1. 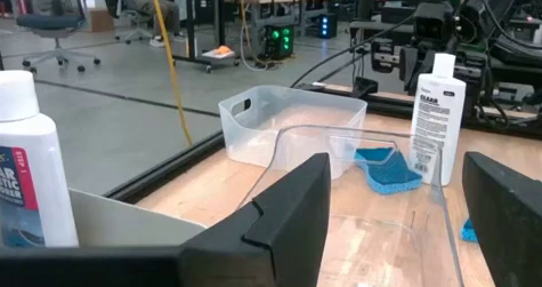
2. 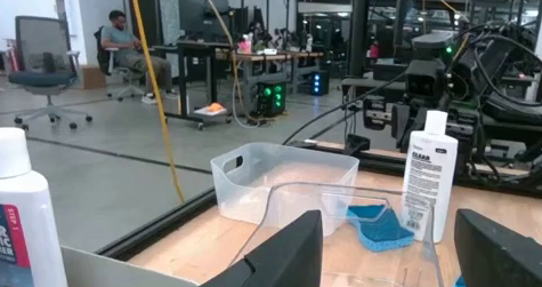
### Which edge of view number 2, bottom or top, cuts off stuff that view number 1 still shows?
bottom

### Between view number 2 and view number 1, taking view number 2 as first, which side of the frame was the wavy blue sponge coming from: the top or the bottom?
the bottom

